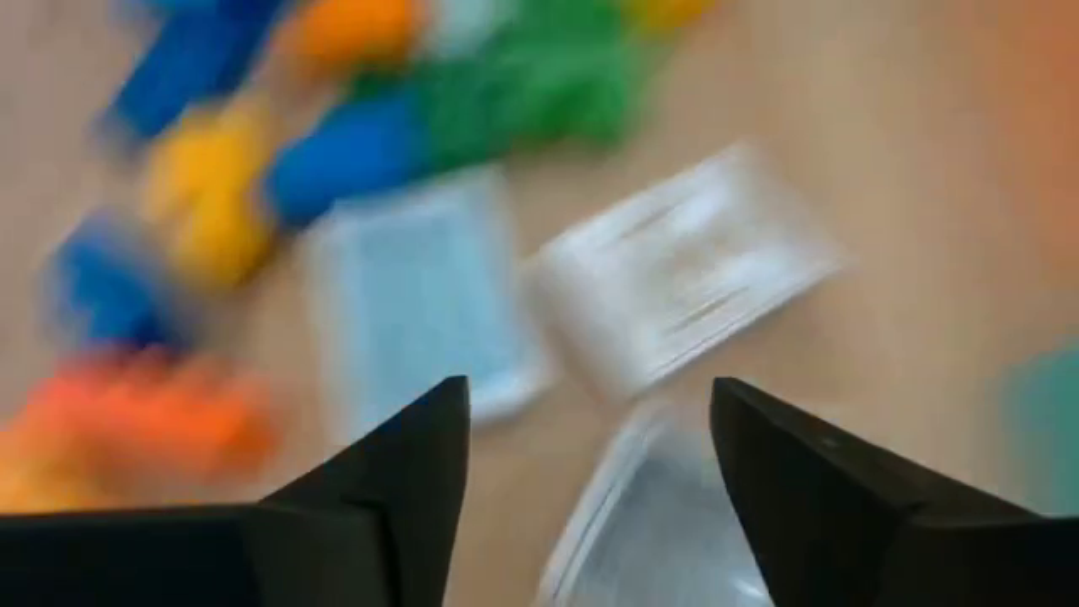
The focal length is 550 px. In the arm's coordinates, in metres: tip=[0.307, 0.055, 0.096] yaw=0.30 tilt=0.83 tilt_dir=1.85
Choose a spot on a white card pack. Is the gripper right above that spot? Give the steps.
White card pack: at (661, 275)
Spot straight below the gripper: (567, 482)
Error right in the picture ≈ 0.039 m
Error up in the picture ≈ 0.078 m
Picture right, in the arm's axes = (cos(yaw), sin(yaw)) = (cos(0.30), sin(0.30)) = (0.955, 0.296)
Picture up, in the arm's axes = (-sin(yaw), cos(yaw)) = (-0.296, 0.955)
Move = error right × picture right + error up × picture up = 0.039 × (0.955, 0.296) + 0.078 × (-0.296, 0.955) = (0.014, 0.086) m
Target = tip + move = (0.307, 0.055) + (0.014, 0.086) = (0.321, 0.141) m
Distance to move = √(0.014² + 0.086²) = 0.087 m
Lined up (within 0.02 m)? 0.087 ≥ 0.02, so no
